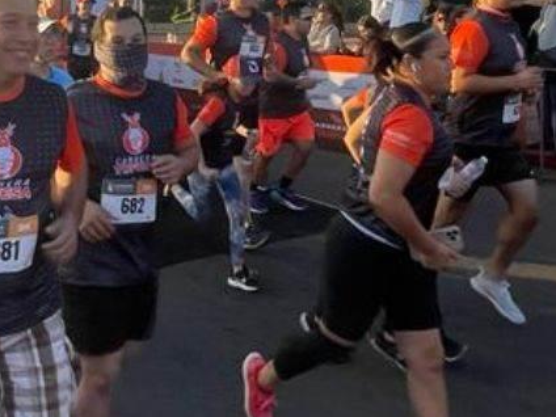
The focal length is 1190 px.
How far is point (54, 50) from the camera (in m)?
5.949
